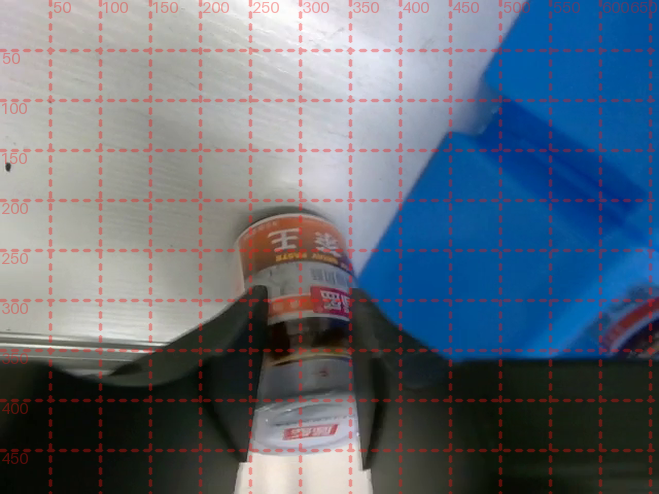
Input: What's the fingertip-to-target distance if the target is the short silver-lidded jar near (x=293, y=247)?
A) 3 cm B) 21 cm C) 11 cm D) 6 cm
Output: A)
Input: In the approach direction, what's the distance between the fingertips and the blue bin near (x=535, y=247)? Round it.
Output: 1 cm
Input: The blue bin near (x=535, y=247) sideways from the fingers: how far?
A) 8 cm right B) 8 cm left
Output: A)
